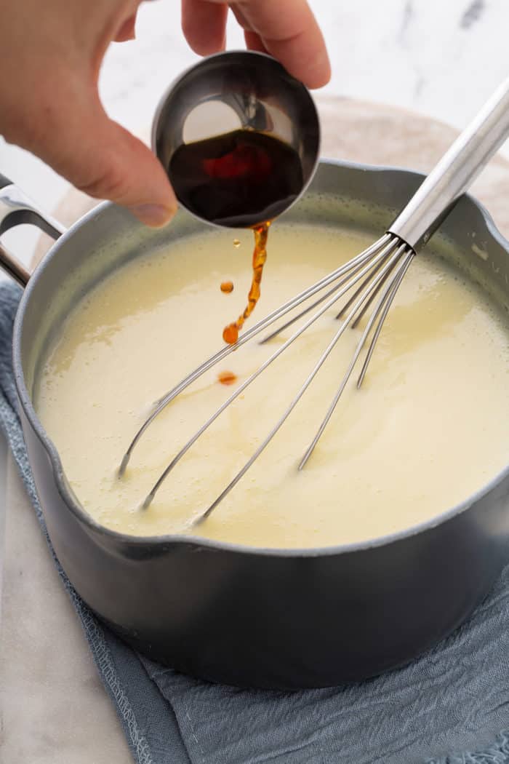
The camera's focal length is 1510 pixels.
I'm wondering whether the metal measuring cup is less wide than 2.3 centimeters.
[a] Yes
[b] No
[b] No

